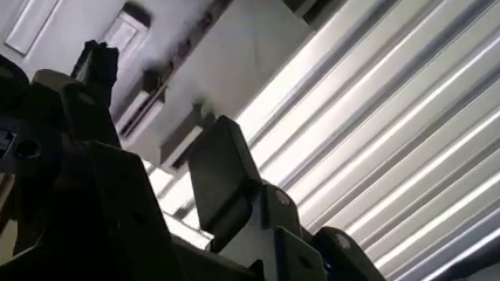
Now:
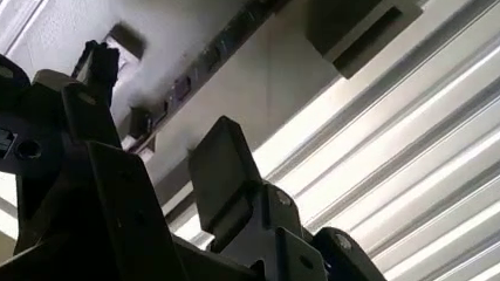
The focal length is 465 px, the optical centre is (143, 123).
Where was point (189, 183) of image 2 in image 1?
[195, 128]
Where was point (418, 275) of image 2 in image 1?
[405, 205]
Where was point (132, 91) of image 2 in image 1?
[144, 57]
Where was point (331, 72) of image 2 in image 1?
[304, 25]
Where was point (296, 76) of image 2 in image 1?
[278, 34]
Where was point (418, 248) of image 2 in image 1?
[400, 181]
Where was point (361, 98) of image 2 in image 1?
[335, 50]
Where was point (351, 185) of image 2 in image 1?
[336, 127]
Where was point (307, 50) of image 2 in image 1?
[285, 11]
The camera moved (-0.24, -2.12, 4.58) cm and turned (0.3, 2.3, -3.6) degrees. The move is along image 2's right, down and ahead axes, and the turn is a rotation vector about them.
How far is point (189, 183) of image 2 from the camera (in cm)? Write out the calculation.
Match in image 1: (195, 128)
Lens distortion: small
Corrected for the turn = (195, 128) rotated by (-0.3, -2.3, 3.6) degrees = (176, 133)
Shift in y = 133 - 183 = -50 px
Pixels from centre = 133 - 123 = 10 px
Depth = (focal length * move down - pixels from centre * move ahead) / shift = (465 * (-2.12) - 10 * 4.58) / (-50) = (-985.8 - 45.8) / (-50) = -1031.6 / (-50) = 20.6 cm
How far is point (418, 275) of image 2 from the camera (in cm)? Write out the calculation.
Match in image 1: (405, 205)
Lens distortion: small
Corrected for the turn = (405, 205) rotated by (-0.3, -2.3, 3.6) degrees = (376, 221)
Shift in y = 221 - 275 = -54 px
Pixels from centre = 221 - 123 = 98 px
Depth = (focal length * move down - pixels from centre * move ahead) / shift = (465 * (-2.12) - 98 * 4.58) / (-54) = (-985.8 - 448.84) / (-54) = -1434.64 / (-54) = 26.6 cm
